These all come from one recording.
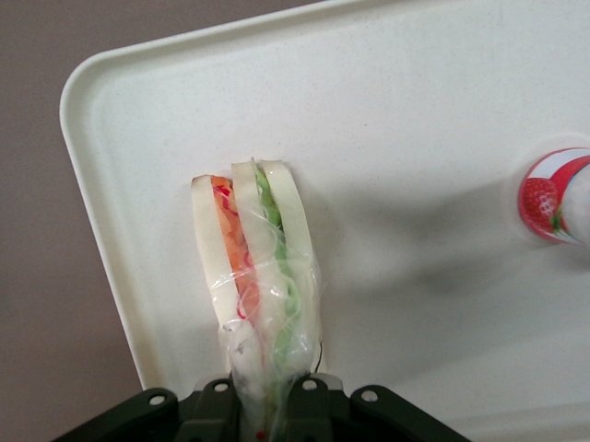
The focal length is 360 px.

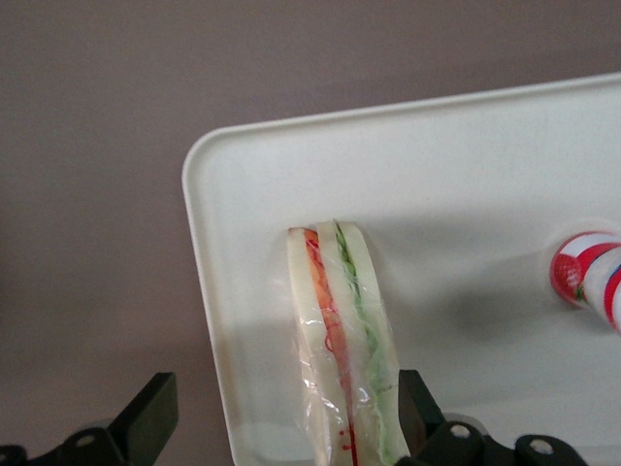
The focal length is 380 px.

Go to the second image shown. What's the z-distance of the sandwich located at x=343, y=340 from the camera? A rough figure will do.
From where the picture was taken, the sandwich located at x=343, y=340 is about 19 cm away.
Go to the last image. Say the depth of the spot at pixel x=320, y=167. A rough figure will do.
Looking through the camera, the spot at pixel x=320, y=167 is about 24 cm away.
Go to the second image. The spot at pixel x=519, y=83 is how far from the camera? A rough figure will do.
The distance from the camera to the spot at pixel x=519, y=83 comes out to 22 cm.
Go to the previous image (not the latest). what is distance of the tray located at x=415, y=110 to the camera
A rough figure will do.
The distance from the camera to the tray located at x=415, y=110 is 19 cm.
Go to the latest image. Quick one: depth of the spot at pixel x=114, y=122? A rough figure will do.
Seen from the camera, the spot at pixel x=114, y=122 lies at a depth of 25 cm.
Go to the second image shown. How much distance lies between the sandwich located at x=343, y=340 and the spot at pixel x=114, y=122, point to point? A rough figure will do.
The real-world distance between the sandwich located at x=343, y=340 and the spot at pixel x=114, y=122 is approximately 20 cm.
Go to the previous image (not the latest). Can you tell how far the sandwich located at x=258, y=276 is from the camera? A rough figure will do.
The sandwich located at x=258, y=276 is at a depth of 14 cm.
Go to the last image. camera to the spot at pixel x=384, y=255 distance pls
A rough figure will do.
Seen from the camera, the spot at pixel x=384, y=255 lies at a depth of 25 cm.
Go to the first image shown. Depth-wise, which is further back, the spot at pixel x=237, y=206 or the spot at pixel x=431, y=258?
Between the spot at pixel x=431, y=258 and the spot at pixel x=237, y=206, the one that lies farther from the camera is the spot at pixel x=431, y=258.
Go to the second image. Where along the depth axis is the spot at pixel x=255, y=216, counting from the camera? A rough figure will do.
The spot at pixel x=255, y=216 appears at a camera distance of 25 cm.
